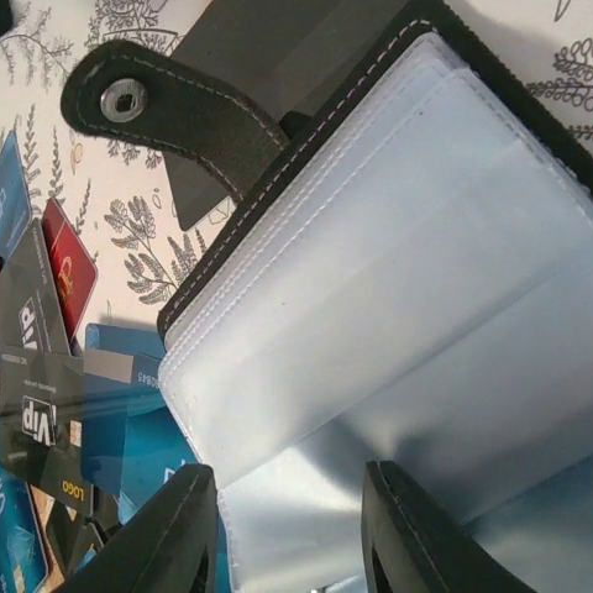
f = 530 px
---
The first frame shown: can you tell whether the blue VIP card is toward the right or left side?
left
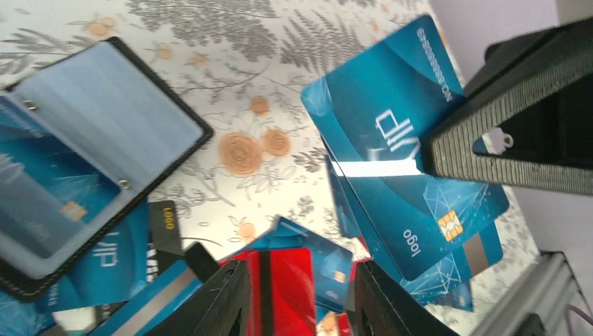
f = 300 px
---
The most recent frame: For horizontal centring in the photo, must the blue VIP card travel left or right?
left
